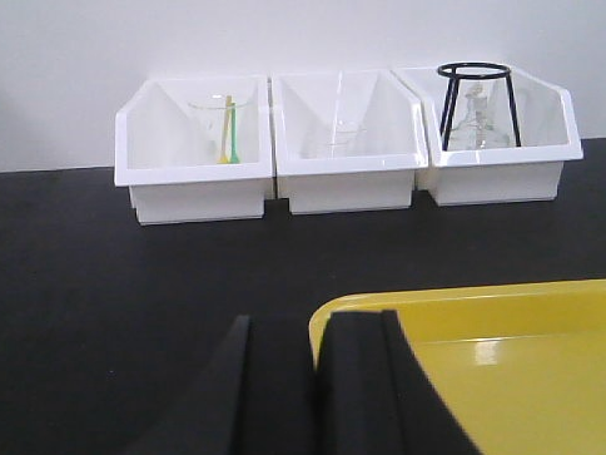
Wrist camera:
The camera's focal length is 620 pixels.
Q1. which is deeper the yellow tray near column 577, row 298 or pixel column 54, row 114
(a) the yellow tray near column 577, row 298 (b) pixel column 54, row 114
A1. b

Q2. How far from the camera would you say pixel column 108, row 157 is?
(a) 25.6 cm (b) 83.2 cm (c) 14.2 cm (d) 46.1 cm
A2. b

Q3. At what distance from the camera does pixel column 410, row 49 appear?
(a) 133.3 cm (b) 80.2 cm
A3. b

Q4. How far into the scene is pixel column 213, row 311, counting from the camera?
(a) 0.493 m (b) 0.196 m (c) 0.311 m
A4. a

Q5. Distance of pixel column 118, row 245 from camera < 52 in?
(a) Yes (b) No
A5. a

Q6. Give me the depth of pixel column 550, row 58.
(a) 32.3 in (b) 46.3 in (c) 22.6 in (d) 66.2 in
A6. a

